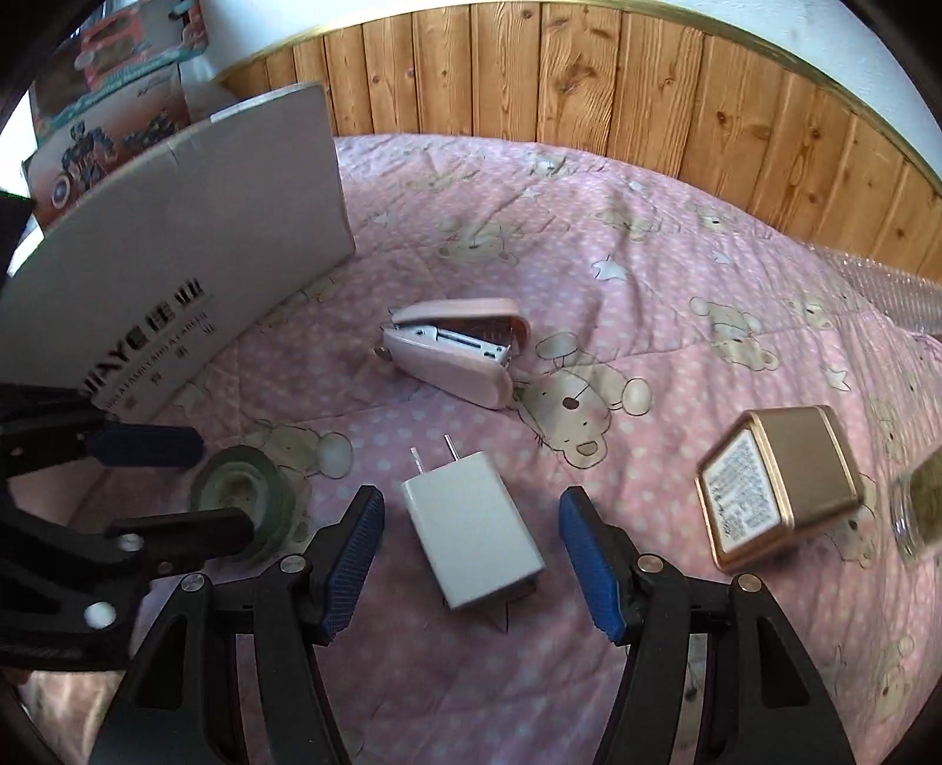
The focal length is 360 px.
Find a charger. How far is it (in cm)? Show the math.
Position in the image: (478, 545)
Edge pixels: (420, 541), (512, 500)
Size in the image = √((512 - 420)² + (541 - 500)²) = 101 px
Real size ≈ 2.9 cm
Depth = focal length · real size / size in the image = 360 · 2.9 / 101 = 10.3 cm
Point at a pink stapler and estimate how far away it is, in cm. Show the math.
Position in the image: (459, 346)
Edge pixels: (440, 388), (462, 299)
Size in the image = √((462 - 440)² + (388 - 299)²) = 92 px
Real size ≈ 3.9 cm
Depth = focal length · real size / size in the image = 360 · 3.9 / 92 = 15.3 cm
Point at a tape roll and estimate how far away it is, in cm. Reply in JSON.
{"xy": [236, 476], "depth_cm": 12.1}
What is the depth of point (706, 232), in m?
0.248
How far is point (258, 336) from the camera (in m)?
0.177
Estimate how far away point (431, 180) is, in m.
0.295
